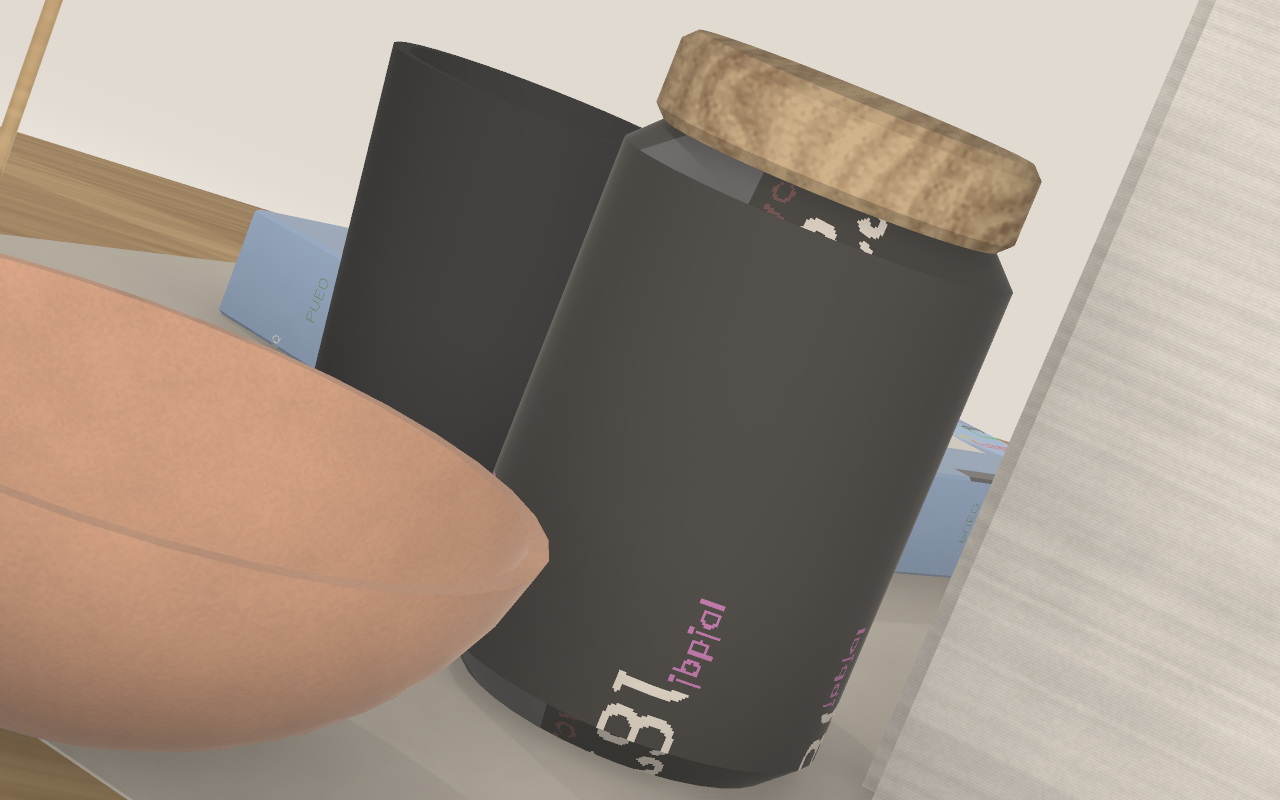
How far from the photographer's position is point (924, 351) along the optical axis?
40.4cm

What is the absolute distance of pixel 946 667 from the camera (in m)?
0.443

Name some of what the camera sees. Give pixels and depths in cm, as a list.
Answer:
- jar [745,411]: 39.9 cm

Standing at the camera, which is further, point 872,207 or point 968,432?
point 968,432

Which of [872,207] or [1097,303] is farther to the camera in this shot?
[1097,303]

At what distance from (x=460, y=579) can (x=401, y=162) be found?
0.462 ft

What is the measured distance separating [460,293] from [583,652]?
0.107 m

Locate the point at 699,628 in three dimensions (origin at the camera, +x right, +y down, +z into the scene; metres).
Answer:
(0.009, 0.035, 0.405)

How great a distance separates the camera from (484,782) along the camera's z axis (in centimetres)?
38.4

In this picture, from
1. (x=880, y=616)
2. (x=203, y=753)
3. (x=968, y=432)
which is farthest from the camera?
(x=968, y=432)

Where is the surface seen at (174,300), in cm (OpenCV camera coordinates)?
(-10.8, -2.3, 61.3)

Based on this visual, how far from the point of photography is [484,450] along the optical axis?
1.657ft

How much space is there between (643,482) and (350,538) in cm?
4.5

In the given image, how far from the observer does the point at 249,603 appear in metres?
0.305

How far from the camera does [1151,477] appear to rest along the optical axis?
42.9 centimetres

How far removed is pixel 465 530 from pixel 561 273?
119 mm

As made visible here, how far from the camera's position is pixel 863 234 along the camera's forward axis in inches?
15.58

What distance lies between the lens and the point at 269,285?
1.997 ft
